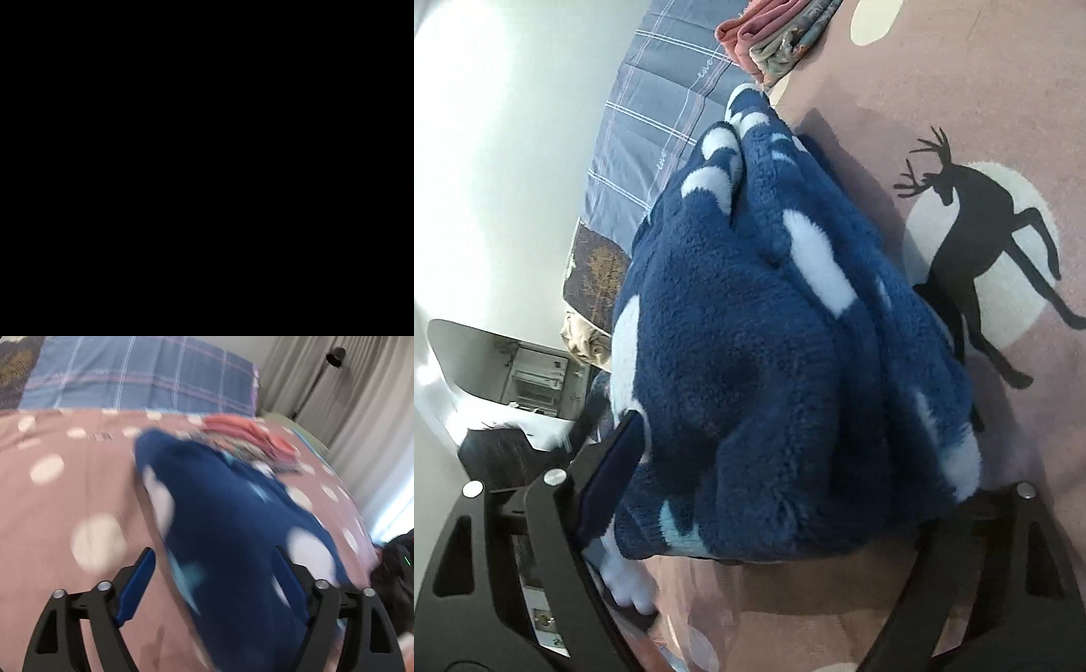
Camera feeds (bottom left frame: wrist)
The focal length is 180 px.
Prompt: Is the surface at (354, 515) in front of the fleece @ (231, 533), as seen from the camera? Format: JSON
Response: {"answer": false}

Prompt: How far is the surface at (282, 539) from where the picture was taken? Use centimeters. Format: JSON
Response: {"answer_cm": 15}

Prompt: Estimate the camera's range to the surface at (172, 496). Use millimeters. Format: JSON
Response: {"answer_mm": 171}

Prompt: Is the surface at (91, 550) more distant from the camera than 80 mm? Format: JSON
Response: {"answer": true}

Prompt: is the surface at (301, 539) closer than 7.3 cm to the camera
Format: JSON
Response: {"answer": false}

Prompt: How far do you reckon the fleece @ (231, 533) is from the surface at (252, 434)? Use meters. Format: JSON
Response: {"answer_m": 0.34}

